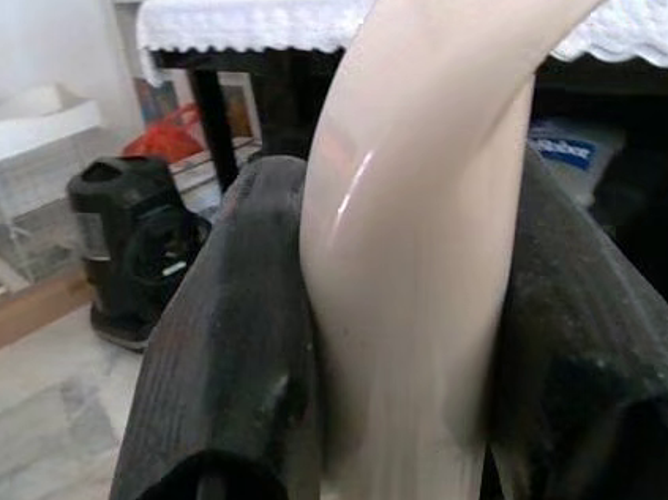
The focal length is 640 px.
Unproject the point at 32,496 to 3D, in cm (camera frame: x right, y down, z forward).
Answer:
(-52.1, 42.3, 113.0)

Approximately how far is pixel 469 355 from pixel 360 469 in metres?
0.02

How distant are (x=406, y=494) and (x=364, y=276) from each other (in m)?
0.03

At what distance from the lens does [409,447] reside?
0.240 ft

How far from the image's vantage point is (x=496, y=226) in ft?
0.20

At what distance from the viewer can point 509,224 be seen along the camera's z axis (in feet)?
0.21

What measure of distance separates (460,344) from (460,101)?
0.03 metres

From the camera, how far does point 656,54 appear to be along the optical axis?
0.72m

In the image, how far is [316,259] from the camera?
6.4 centimetres

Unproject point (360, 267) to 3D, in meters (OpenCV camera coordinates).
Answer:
(0.003, 0.001, 0.062)

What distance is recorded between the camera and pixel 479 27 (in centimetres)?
8.1

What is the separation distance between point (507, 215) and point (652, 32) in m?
0.78

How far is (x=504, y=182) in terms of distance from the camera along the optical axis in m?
0.06

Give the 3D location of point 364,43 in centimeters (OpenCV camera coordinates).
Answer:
(0.4, -2.5, 7.5)

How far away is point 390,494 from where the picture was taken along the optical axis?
0.08 meters

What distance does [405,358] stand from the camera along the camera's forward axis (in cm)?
6.6
